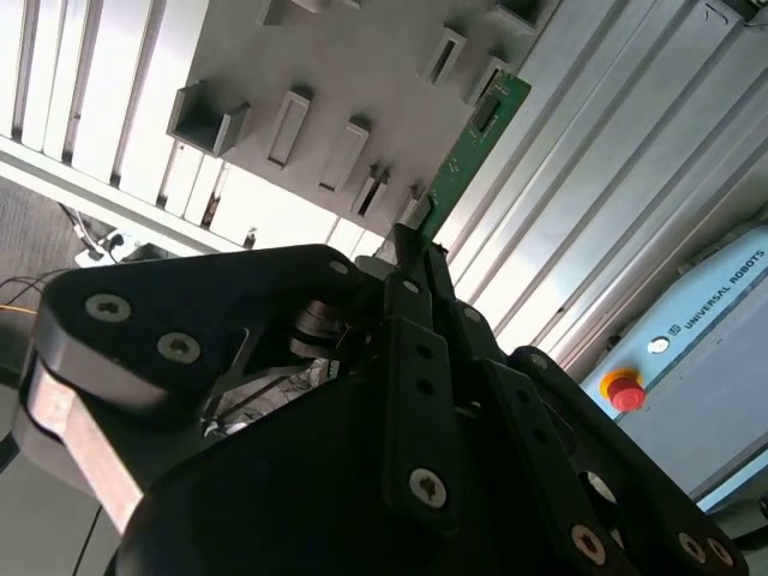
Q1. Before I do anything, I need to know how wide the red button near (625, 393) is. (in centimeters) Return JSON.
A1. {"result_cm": 3.0}

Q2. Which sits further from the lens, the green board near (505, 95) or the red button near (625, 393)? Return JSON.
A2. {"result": "red button"}

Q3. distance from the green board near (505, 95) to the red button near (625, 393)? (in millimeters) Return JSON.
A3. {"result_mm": 338}

